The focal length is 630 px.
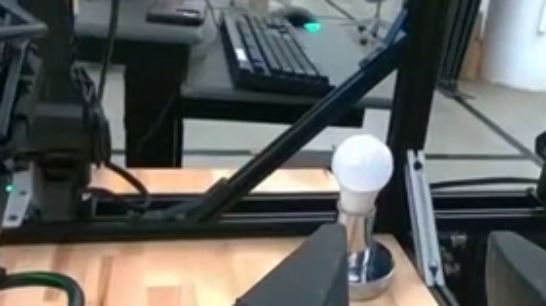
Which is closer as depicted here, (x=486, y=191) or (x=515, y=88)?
(x=486, y=191)

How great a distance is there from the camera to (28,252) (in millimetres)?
653

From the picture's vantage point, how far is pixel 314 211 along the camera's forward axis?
0.738 m

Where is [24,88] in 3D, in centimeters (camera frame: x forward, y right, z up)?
(34.5, -12.5, 3.3)

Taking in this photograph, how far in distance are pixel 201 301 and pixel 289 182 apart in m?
0.257

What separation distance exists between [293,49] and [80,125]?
56.5 cm

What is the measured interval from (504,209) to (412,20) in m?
0.293

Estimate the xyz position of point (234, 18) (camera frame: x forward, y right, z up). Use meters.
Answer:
(1.292, -0.071, 0.270)

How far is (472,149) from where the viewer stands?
125.80 inches

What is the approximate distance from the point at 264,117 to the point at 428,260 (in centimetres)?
40.7

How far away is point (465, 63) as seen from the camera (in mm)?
4308

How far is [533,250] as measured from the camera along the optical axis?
0.092 m

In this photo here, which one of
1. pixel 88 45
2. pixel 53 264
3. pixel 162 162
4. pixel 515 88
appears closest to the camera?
pixel 53 264

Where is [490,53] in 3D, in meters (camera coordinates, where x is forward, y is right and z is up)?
(4.228, 1.516, 0.694)

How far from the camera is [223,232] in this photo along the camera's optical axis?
0.696m

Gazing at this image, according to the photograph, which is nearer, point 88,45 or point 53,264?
point 53,264

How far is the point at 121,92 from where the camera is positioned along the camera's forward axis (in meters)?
0.997

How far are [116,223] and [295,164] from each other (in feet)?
0.884

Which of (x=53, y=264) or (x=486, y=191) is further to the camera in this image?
(x=486, y=191)

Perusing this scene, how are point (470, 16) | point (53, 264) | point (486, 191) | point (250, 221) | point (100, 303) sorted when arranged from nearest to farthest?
1. point (100, 303)
2. point (53, 264)
3. point (250, 221)
4. point (486, 191)
5. point (470, 16)

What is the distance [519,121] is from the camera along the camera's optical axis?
359.7 centimetres

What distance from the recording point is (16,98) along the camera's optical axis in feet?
1.106

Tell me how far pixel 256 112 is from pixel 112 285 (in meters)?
0.428
